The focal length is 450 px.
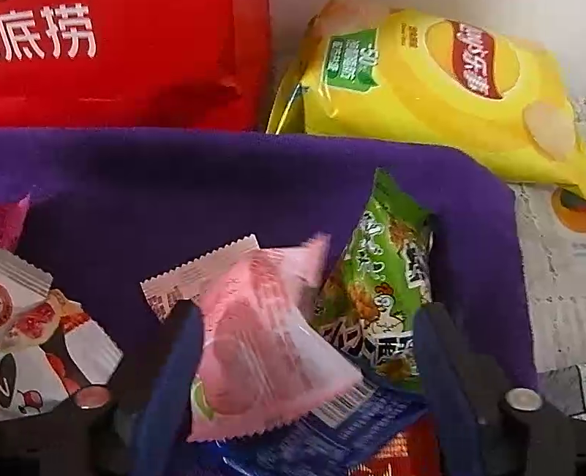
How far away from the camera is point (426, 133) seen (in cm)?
21.1

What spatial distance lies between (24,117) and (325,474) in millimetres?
229

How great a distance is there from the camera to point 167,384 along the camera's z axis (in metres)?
0.090

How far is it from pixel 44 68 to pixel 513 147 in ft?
0.795

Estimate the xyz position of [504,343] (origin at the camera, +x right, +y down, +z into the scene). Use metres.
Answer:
(0.077, 0.040, 0.151)

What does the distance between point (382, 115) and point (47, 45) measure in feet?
0.548

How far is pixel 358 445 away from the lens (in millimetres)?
123

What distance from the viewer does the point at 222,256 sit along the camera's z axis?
187 millimetres

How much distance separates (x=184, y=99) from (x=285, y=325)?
0.390 feet

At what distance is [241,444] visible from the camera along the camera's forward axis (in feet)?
0.415

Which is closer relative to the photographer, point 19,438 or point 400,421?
point 19,438

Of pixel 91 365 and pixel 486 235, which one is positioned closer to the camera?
pixel 91 365

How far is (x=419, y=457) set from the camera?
136mm

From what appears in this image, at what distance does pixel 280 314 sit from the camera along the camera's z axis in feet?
0.453

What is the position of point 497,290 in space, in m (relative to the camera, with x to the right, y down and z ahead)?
(0.080, 0.022, 0.164)

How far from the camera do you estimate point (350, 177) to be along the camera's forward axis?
0.673 feet

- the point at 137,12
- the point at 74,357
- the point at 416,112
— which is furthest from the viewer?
the point at 416,112

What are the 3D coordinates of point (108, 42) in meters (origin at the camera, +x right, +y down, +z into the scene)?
(-0.082, -0.084, 0.173)

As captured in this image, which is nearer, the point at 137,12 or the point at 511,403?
the point at 511,403

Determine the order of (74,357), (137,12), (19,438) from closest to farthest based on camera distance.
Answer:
1. (19,438)
2. (74,357)
3. (137,12)

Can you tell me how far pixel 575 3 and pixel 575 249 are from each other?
0.190m

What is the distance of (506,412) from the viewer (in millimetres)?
71

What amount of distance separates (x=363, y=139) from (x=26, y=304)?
0.160 m
